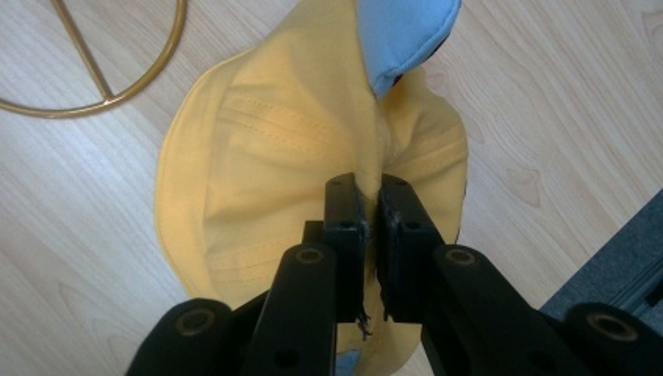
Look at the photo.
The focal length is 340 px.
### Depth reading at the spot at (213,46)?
Somewhere near 22.6 cm.

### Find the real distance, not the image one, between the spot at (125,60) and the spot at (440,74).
Just about 21.5 cm.

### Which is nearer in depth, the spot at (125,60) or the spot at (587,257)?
The spot at (125,60) is in front.

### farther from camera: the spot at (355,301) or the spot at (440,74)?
The spot at (440,74) is the farther one.

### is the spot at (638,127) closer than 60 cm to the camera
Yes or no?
Yes.

